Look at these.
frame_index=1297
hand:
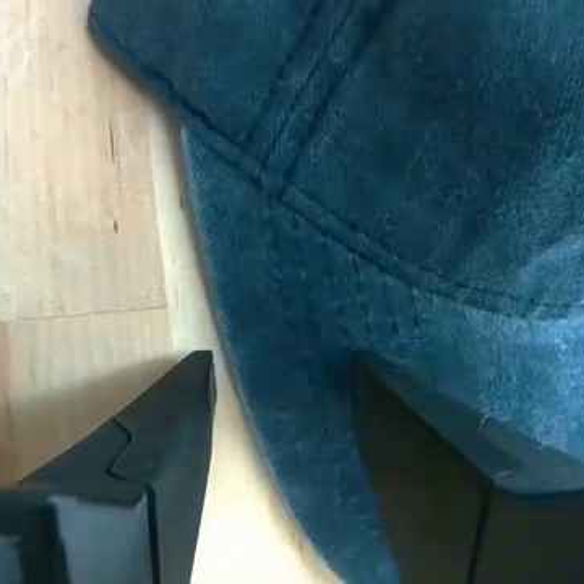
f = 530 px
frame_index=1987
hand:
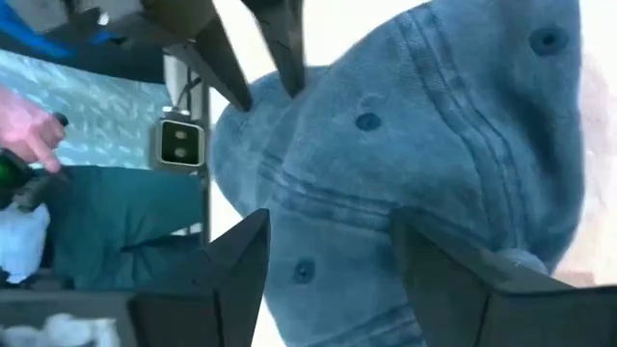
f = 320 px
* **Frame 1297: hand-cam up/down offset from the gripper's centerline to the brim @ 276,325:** Up by 1 centimetre
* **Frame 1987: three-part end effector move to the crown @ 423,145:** Right by 3 centimetres, up by 3 centimetres, forward by 1 centimetre
